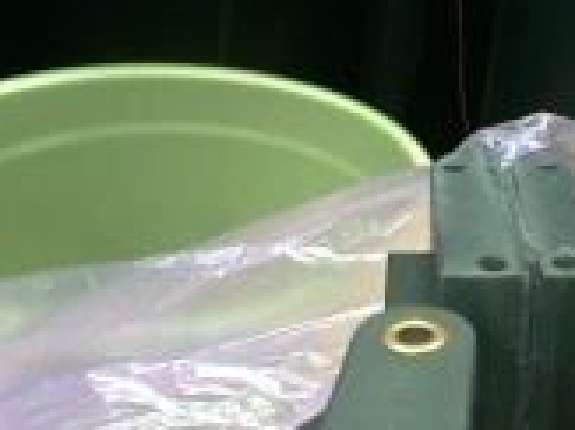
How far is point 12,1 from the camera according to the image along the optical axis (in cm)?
131.4

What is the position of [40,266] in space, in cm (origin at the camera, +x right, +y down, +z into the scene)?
(-11.1, 2.2, 38.5)

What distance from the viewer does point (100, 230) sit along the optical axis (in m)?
0.403

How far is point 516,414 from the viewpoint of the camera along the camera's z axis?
0.261 feet

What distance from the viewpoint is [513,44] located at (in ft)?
5.568

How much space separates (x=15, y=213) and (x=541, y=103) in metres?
1.517

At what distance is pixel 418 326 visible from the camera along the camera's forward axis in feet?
0.232

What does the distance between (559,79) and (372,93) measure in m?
0.427

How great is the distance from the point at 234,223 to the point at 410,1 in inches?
52.76

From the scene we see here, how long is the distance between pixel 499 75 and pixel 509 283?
1.771 m

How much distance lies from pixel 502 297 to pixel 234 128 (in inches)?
13.37

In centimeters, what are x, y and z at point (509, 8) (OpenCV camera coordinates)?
(50.9, -47.4, 167.6)

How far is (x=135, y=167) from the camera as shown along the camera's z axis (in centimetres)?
40.7

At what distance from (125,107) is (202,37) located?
1159mm

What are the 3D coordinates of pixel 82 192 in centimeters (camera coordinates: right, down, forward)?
(-9.6, -1.2, 39.6)

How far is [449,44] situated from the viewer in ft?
5.565

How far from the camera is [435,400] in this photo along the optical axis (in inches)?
2.40

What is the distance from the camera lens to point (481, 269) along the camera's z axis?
0.078 metres
